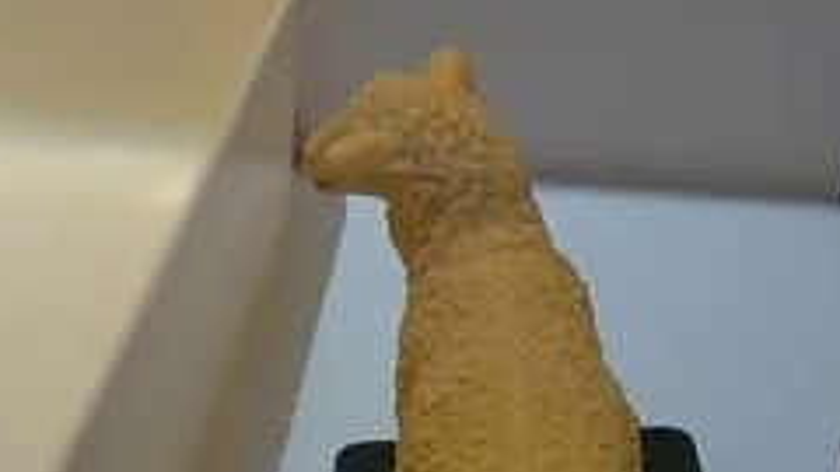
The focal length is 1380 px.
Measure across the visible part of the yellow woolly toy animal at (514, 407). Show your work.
Physical span ≈ 2.6 cm
Endpoints: (400, 430), (616, 388)
Span in the image = sqrt((616 - 400)^2 + (430 - 388)^2) = 220 px
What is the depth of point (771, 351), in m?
0.362
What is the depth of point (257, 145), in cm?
32.0
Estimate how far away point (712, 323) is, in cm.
37.0
